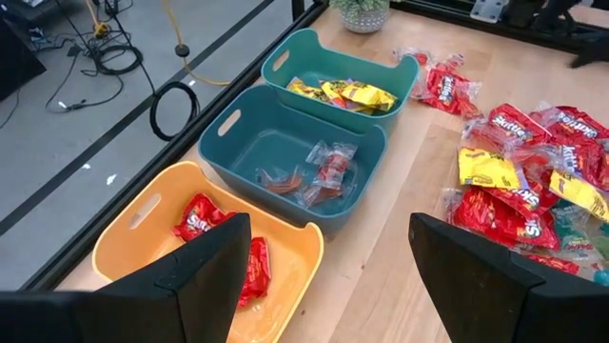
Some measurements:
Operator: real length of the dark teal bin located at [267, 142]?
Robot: 8.3 in
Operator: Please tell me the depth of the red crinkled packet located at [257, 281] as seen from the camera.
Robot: 13.2 in
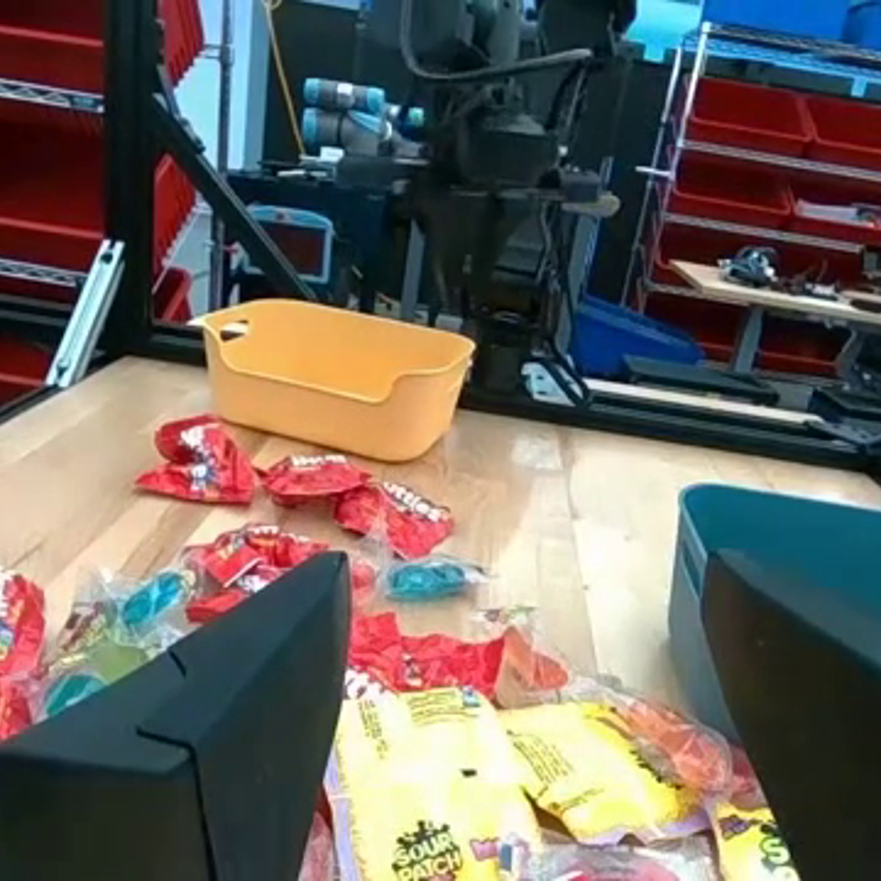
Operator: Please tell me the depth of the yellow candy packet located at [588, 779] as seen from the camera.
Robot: 12.1 in
